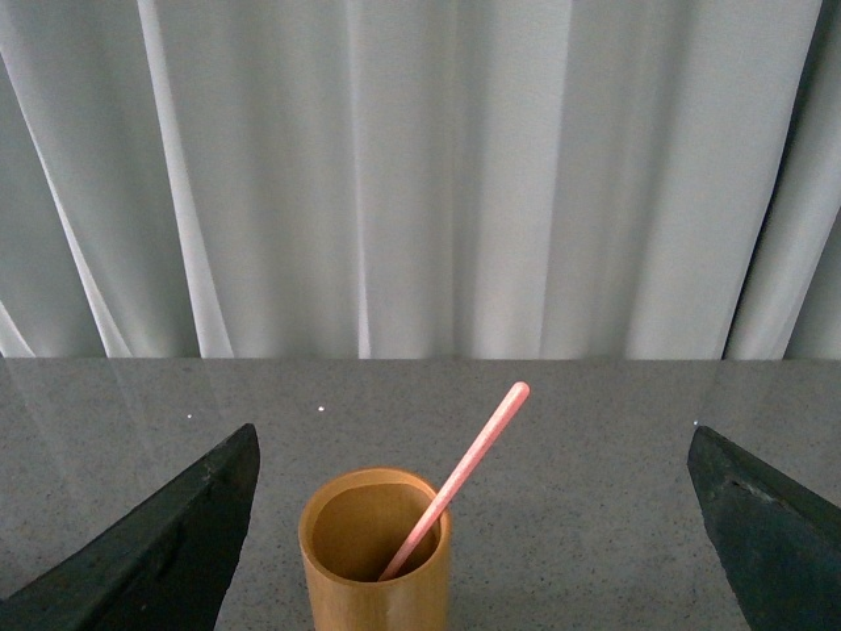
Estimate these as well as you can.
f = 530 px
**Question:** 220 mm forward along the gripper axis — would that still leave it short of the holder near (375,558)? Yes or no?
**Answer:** no

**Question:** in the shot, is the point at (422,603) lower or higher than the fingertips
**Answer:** The point at (422,603) is lower in the shot.

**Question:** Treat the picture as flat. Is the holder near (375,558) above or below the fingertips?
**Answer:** In the picture, the holder near (375,558) is below the fingertips.

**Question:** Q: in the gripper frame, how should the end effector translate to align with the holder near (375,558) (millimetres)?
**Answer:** Just 37 mm left and 226 mm down.

